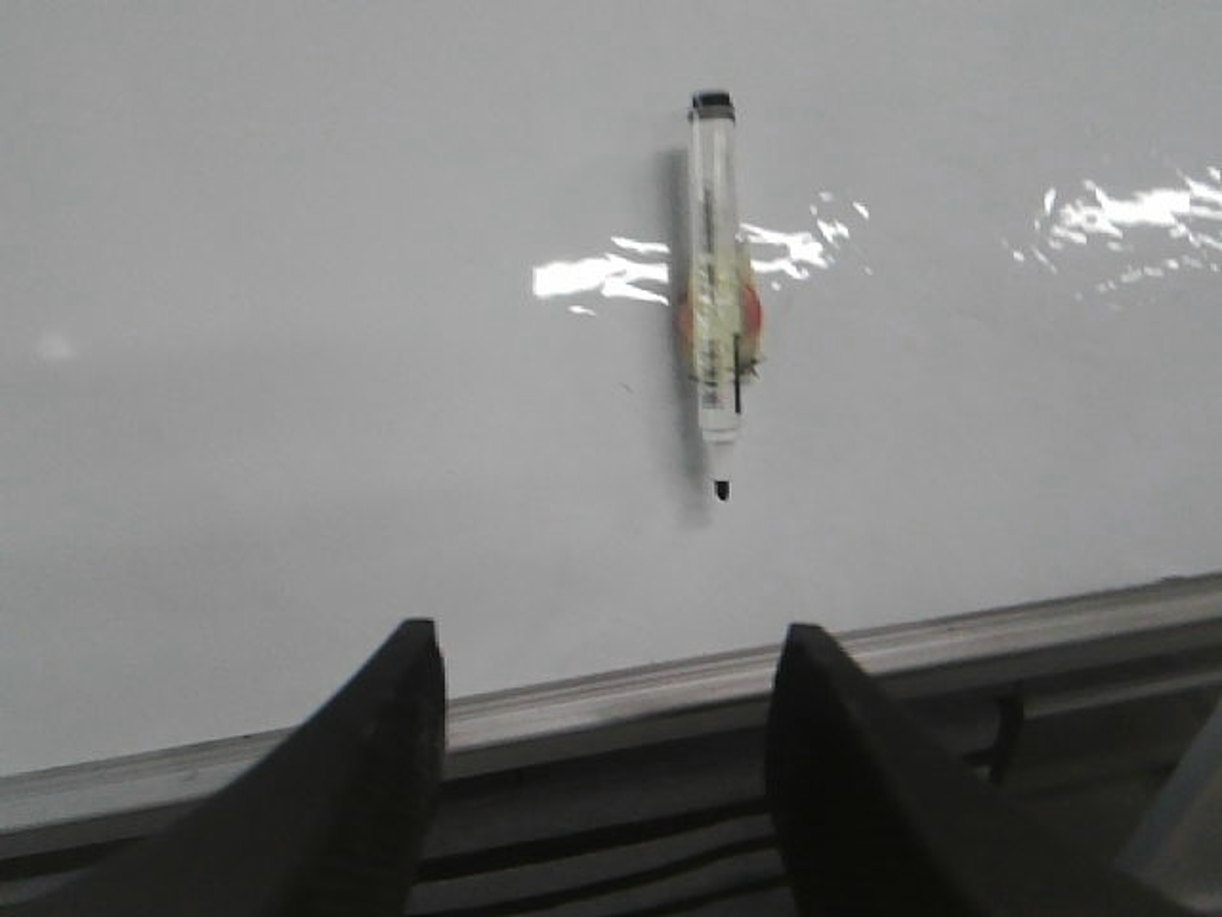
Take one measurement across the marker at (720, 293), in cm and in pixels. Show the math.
Actual size ≈ 13.3 cm
Opposite edges: (720, 92), (720, 499)
Apparent size = 499 - 92 = 407 px
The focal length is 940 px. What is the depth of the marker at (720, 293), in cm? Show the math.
Distance = focal length × actual size / apparent size = 940 × 13.3 / 407 = 30.7 cm
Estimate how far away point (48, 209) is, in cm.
30.1
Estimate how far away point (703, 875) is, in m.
0.482
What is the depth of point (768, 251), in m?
0.334
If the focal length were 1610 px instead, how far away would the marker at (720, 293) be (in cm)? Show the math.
Distance = focal length × actual size / apparent size = 1610 × 13.3 / 407 = 52.6 cm
